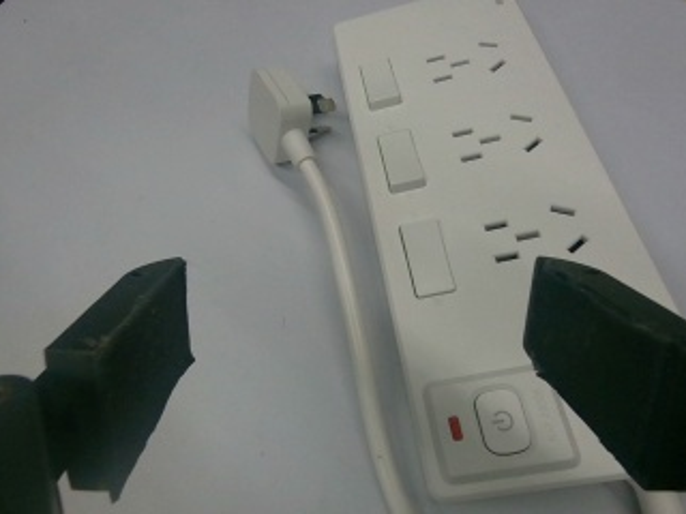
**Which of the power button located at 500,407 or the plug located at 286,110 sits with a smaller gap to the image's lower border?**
the power button

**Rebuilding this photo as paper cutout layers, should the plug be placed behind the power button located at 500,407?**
yes

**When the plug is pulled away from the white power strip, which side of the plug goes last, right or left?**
right

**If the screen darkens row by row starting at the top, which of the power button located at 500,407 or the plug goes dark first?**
the plug

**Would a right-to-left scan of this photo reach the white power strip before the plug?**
yes

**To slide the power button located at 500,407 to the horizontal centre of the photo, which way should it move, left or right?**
left

